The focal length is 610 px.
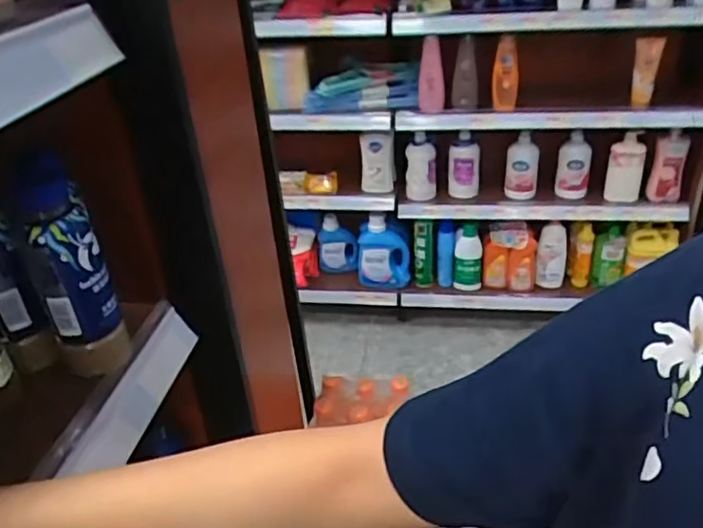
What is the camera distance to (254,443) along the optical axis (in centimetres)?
36.8

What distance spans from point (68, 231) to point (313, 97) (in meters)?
1.575

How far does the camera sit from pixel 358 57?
164.7 cm

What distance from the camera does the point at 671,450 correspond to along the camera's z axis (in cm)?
20.5

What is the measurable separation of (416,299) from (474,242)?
306 millimetres

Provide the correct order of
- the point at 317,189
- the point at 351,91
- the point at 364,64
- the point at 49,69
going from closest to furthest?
the point at 49,69 < the point at 364,64 < the point at 351,91 < the point at 317,189

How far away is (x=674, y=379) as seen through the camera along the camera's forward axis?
21.9 centimetres

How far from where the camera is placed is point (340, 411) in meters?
1.047

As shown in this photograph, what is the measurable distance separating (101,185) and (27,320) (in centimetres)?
16.0

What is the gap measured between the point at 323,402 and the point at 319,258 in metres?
1.425

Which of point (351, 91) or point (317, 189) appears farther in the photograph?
point (317, 189)

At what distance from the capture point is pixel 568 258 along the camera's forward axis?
2.163 m

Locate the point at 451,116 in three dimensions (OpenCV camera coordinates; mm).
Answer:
(294, -434, 1788)

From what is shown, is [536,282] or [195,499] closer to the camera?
[195,499]

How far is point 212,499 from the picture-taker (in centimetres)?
34.6

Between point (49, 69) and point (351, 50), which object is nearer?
point (49, 69)

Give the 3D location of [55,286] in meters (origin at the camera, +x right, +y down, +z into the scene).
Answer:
(-0.223, 0.017, 0.464)

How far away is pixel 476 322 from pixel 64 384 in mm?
1894

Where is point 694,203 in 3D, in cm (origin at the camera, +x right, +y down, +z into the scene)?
(112.7, -19.8, 197.8)

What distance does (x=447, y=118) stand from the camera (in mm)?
1805

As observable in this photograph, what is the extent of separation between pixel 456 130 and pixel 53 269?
147.5 cm

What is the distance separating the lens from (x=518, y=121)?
184.0 cm

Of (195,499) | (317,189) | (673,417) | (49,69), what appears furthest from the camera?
(317,189)
